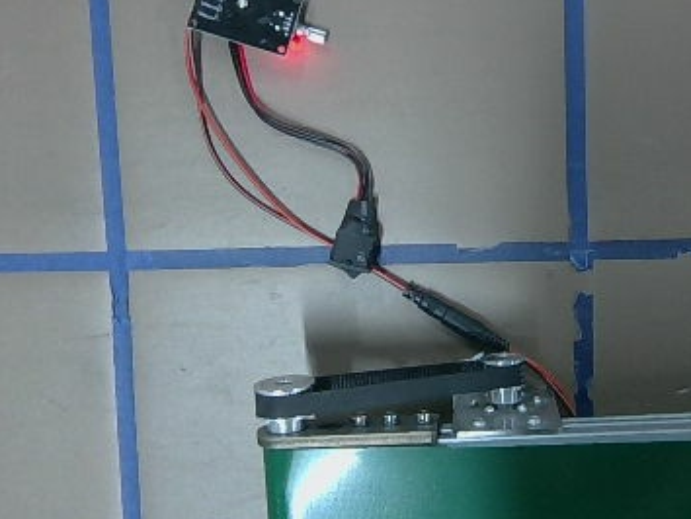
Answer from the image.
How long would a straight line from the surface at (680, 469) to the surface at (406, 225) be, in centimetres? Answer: 17.6 cm.
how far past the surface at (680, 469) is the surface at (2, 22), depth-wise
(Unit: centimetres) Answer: 8.9 cm.
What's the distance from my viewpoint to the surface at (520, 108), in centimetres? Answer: 44.6 cm.
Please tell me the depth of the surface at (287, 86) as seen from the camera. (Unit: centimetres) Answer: 46.1 cm.
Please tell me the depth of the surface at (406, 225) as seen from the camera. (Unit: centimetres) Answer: 46.3 cm.
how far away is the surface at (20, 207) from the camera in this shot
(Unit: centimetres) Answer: 49.0 cm.
